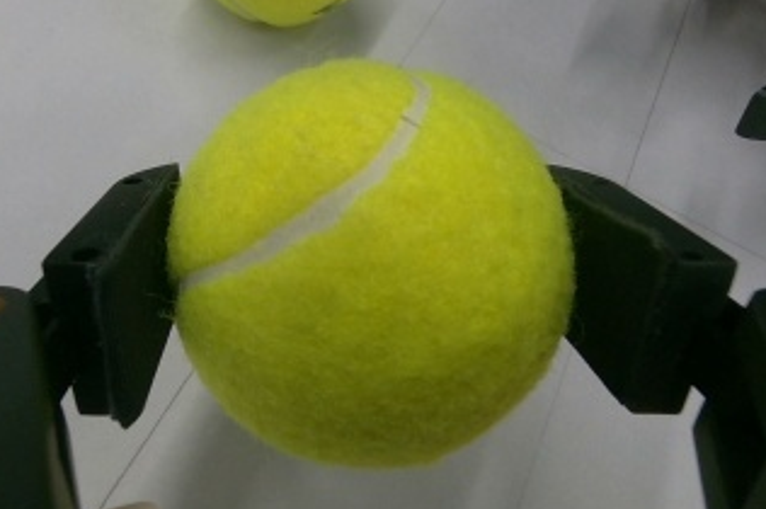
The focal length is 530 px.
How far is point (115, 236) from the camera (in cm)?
8.2
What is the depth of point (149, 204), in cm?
9.2
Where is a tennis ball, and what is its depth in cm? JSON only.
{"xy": [369, 241], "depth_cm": 7.3}
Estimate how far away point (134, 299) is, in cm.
8.4
